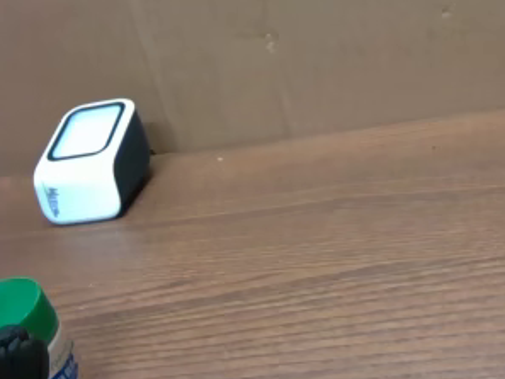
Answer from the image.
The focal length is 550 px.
Q: Would a stick that only spans the distance from the camera to the jar be long enough to touch the white barcode scanner from the camera?
A: No
Q: To move the white barcode scanner away from the middle of the image, do I slide it right or left?
A: Left
Q: First claim: the white barcode scanner is closer to the camera than the jar. Second claim: the jar is closer to the camera than the white barcode scanner. Which should be rejected, the second claim or the first claim?
A: The first claim
Q: Scrolling through this picture from its upper end, which of the white barcode scanner or the jar do you come across first?
A: The white barcode scanner
Q: With y measured upward from the image's bottom edge, which of the jar or the white barcode scanner comes first when sorting by y ascending?
A: The jar
Q: To centre the jar in view, should the wrist camera pan left or right?
A: Left
